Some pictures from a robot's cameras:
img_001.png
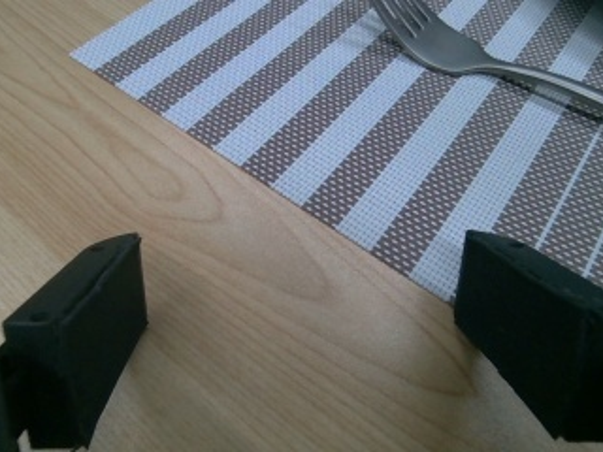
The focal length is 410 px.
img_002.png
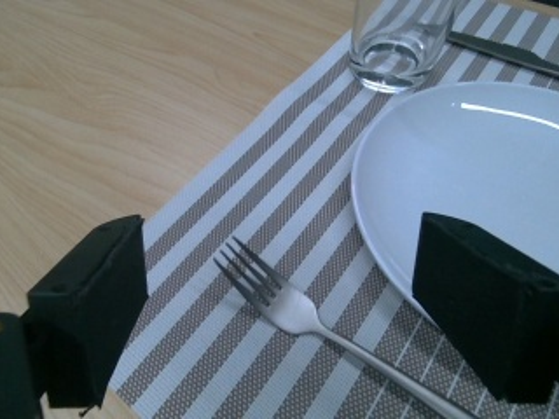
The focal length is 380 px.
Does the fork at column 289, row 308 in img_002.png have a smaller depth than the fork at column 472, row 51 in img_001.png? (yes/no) no
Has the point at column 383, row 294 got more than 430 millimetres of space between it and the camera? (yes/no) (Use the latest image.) no
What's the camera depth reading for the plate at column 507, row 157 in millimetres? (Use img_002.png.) 265 millimetres
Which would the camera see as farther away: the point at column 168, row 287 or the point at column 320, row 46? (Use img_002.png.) the point at column 320, row 46
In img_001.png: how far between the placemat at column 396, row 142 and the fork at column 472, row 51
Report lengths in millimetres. 52 millimetres
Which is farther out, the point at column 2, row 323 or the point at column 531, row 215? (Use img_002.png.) the point at column 531, row 215
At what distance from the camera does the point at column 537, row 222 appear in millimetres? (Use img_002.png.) 241 millimetres
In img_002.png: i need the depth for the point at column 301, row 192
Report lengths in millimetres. 252 millimetres
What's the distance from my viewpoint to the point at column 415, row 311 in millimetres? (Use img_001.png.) 106 millimetres
